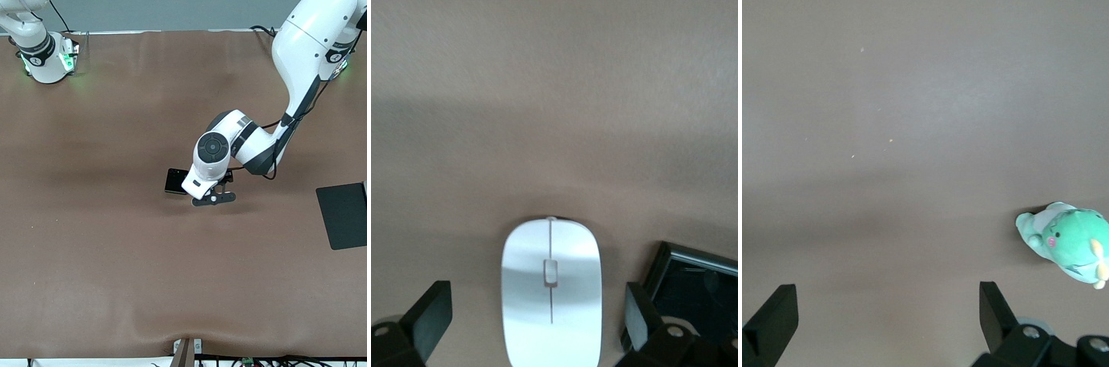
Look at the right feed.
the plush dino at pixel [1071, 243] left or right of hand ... right
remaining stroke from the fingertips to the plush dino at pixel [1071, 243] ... 28.3 centimetres
